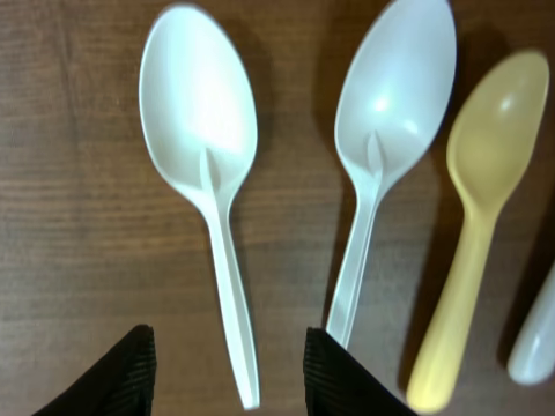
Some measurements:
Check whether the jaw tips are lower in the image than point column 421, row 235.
Yes.
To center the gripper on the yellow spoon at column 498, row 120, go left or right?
The side of the gripper that the yellow spoon at column 498, row 120 is on is the right.
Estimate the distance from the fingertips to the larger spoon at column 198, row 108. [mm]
Measured from the fingertips, the larger spoon at column 198, row 108 is 72 mm away.
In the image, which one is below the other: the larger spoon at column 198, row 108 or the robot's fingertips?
The robot's fingertips appear below the larger spoon at column 198, row 108 in the image.
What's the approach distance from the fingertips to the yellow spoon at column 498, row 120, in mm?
The yellow spoon at column 498, row 120 lies ahead of the gripper tips, along the gripper axis, by 59 mm.
